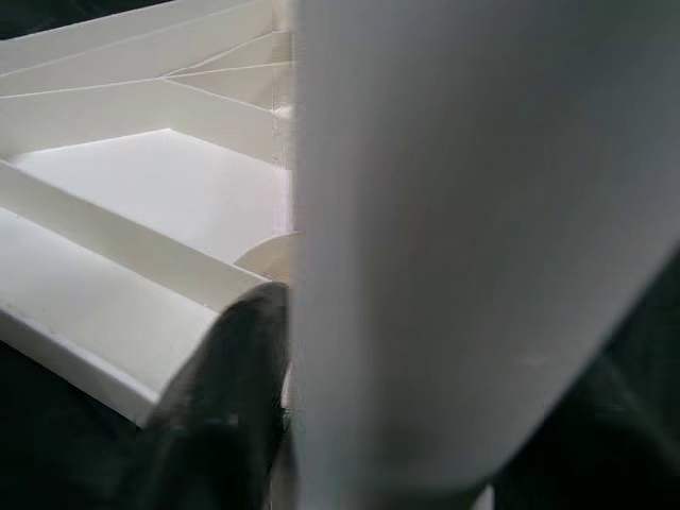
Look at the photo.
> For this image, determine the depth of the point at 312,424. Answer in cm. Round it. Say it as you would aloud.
six centimetres
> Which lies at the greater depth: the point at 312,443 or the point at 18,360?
the point at 18,360
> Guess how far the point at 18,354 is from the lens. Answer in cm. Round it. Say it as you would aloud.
fourteen centimetres
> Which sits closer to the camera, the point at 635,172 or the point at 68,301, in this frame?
the point at 635,172
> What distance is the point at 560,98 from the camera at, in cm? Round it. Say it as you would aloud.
four centimetres
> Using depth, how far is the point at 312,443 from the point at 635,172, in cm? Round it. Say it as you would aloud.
six centimetres
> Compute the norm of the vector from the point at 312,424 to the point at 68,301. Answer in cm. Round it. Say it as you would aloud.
thirteen centimetres
